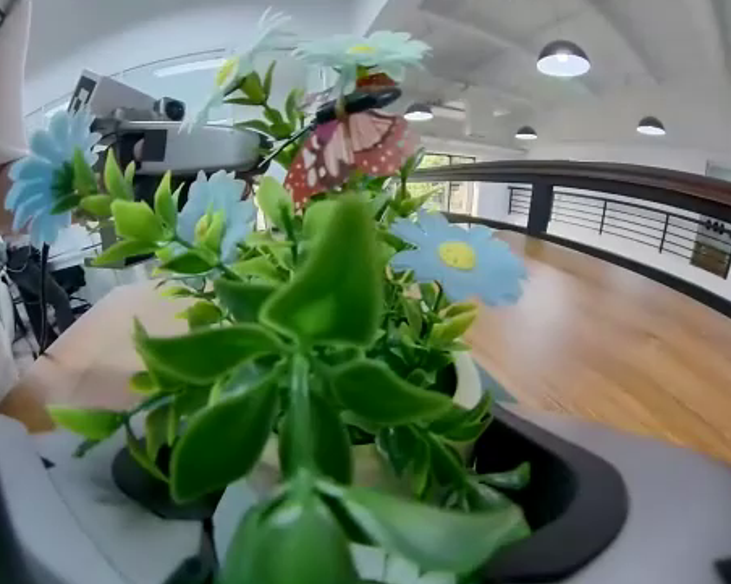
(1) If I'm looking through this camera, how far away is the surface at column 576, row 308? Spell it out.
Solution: Twenty-six centimetres.
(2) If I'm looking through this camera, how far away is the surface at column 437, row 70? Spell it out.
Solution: Three hundred eighty-one centimetres.
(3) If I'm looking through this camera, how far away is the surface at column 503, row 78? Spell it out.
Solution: Three hundred seventy centimetres.
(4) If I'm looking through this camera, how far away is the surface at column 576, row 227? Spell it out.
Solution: Four hundred eighty-three centimetres.
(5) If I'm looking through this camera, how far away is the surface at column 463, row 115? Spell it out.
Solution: Four hundred forty-one centimetres.
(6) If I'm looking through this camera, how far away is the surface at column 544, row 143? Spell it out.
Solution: Four hundred sixty-nine centimetres.
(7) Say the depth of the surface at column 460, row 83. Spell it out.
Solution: Four hundred eight centimetres.
